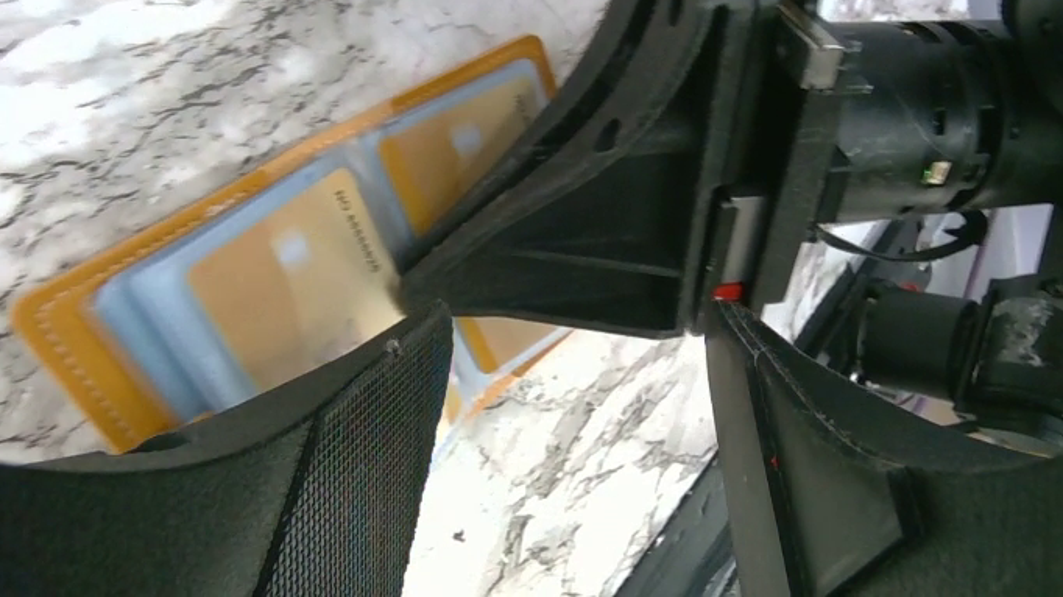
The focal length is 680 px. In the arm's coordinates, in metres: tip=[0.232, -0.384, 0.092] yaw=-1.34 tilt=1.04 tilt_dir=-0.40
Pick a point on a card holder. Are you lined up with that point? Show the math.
Card holder: at (194, 315)
Going straight down, the gripper lands at: (454, 286)
Offset right in the picture ≈ -0.057 m
Offset up in the picture ≈ -0.002 m
Picture right, in the arm's axes = (cos(yaw), sin(yaw)) = (cos(-1.34), sin(-1.34)) = (0.229, -0.973)
Picture up, in the arm's axes = (-sin(yaw), cos(yaw)) = (0.973, 0.229)
Move = offset right · picture right + offset up · picture up = -0.057 · (0.229, -0.973) + (-0.002) · (0.973, 0.229) = (-0.015, 0.055) m
New position = tip + move = (0.232, -0.384) + (-0.015, 0.055) = (0.217, -0.329) m
Length of the move = √((-0.015)² + 0.055²) = 0.057 m
Lined up (within 0.02 m)? 0.057 ≥ 0.02, so no
